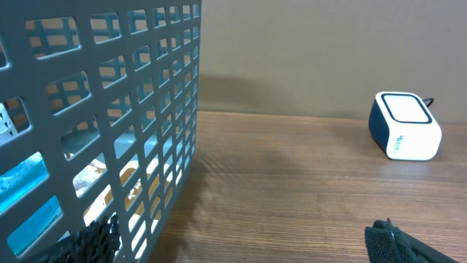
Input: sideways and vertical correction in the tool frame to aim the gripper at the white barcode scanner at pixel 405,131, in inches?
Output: To line the gripper up with the white barcode scanner at pixel 405,131 in its own frame, it should move 10.9 in right and 3.9 in down.
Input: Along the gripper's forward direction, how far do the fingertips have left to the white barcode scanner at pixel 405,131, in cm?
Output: About 32.9 cm along the axis.
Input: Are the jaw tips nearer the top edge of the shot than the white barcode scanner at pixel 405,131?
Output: No.
